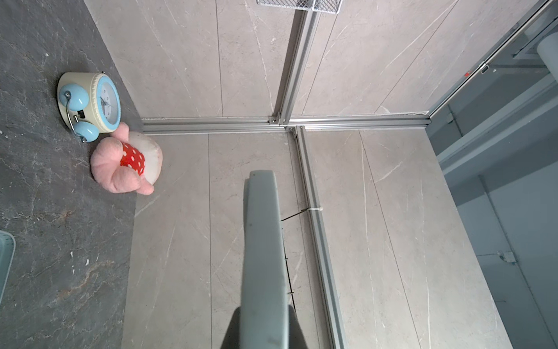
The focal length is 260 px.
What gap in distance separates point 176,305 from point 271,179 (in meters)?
0.641

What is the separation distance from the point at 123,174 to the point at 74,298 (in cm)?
18.4

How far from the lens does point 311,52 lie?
637 millimetres

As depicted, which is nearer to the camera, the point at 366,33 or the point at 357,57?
the point at 366,33

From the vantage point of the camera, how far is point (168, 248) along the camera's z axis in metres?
0.658

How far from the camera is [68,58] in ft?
1.238

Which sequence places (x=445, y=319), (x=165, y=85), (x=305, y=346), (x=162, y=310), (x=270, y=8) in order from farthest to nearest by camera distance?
1. (x=445, y=319)
2. (x=165, y=85)
3. (x=162, y=310)
4. (x=270, y=8)
5. (x=305, y=346)

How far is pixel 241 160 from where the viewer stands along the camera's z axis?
796mm

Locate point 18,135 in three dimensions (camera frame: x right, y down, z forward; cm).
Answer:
(-29.2, -4.1, 27.8)

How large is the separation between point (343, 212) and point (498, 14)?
559mm

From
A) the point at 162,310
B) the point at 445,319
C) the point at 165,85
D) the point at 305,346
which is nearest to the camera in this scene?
the point at 305,346

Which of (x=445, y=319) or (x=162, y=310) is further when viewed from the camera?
(x=445, y=319)

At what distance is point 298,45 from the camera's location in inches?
23.20

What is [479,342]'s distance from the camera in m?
0.691

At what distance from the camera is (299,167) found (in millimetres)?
814

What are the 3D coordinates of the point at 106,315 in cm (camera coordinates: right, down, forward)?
(-31.4, 23.8, 45.6)

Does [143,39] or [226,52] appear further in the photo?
[226,52]

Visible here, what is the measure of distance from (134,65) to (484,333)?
3.498ft

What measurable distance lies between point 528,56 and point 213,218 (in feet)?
7.247

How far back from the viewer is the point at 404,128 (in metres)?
0.946

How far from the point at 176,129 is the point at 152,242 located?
1.032ft

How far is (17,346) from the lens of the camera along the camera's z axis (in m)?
0.263

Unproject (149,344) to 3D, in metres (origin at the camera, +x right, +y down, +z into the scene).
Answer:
(-0.290, 0.355, 0.568)
